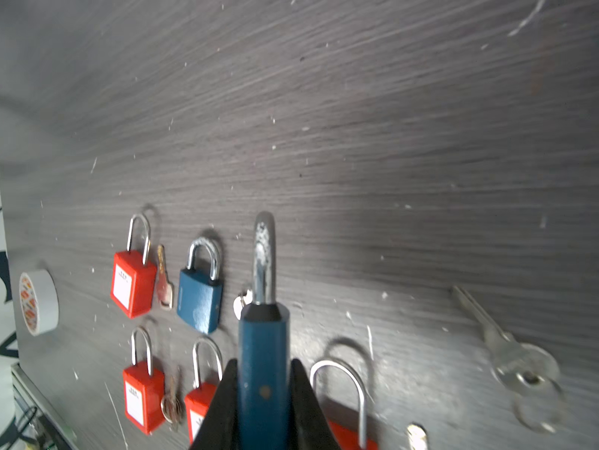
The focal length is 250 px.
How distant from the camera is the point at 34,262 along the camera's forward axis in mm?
369

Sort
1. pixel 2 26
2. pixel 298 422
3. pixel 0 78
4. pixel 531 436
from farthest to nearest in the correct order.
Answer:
pixel 0 78
pixel 2 26
pixel 531 436
pixel 298 422

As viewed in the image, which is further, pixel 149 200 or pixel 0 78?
pixel 0 78

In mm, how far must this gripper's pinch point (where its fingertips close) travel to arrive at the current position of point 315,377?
67

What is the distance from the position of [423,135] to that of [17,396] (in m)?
0.91

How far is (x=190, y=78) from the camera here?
0.18 meters

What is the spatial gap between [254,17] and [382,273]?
0.513 ft

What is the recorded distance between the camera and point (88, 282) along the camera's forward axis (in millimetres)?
279

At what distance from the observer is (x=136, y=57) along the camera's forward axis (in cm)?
20.4

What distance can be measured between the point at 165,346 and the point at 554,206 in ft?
0.87

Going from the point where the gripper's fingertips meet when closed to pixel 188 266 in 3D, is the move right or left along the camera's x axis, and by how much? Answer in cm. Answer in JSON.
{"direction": "left", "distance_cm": 7.1}

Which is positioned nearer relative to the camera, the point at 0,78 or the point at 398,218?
the point at 398,218

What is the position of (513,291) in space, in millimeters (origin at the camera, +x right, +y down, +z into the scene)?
(81, 24, 110)

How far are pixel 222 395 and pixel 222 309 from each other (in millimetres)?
119

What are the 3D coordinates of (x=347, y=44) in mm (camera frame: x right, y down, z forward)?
(22, -83, 129)

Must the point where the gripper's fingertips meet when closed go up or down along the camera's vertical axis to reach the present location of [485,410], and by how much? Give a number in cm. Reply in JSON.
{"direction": "down", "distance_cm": 2.1}

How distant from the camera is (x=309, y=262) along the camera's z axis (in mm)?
147

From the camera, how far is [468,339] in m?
0.12

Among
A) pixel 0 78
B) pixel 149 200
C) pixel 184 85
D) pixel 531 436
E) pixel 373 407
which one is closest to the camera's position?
pixel 531 436

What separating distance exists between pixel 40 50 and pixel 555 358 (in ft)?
1.81

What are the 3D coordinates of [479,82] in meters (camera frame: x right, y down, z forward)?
(0.069, -0.052, 0.110)

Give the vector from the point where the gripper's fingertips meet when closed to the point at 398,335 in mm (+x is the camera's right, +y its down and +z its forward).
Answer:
(61, -1, 36)

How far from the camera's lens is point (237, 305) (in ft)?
0.56

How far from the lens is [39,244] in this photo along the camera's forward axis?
350 mm

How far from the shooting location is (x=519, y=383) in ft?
0.36

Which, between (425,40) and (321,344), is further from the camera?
(321,344)

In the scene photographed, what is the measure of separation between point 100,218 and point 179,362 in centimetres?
17.4
